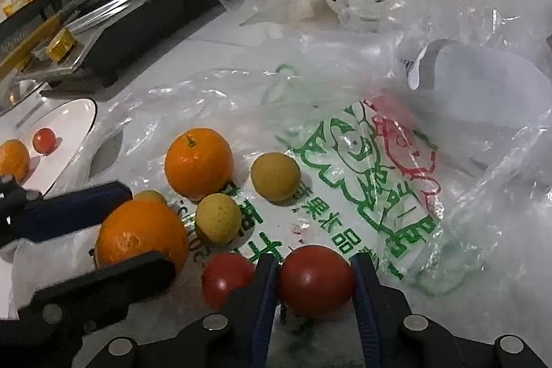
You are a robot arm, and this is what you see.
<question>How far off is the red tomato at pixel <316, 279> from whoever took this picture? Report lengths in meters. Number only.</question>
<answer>0.105</answer>
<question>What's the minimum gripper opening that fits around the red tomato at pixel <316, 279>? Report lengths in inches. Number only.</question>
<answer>1.0</answer>
